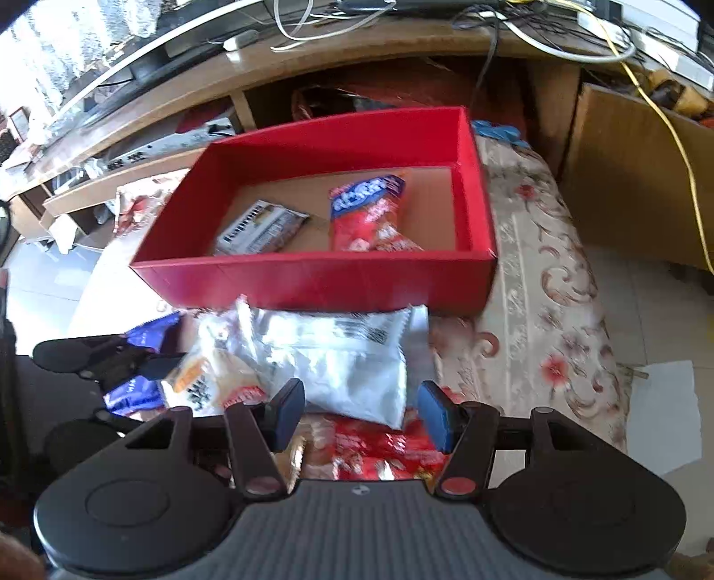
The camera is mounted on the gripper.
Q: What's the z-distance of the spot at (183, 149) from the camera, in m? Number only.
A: 0.37
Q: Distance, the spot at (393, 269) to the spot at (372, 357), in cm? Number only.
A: 5
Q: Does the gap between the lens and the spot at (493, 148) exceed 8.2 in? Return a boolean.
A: true
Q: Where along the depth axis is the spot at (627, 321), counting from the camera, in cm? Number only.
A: 44
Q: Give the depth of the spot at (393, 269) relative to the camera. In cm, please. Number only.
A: 19
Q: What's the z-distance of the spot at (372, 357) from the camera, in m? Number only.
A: 0.18
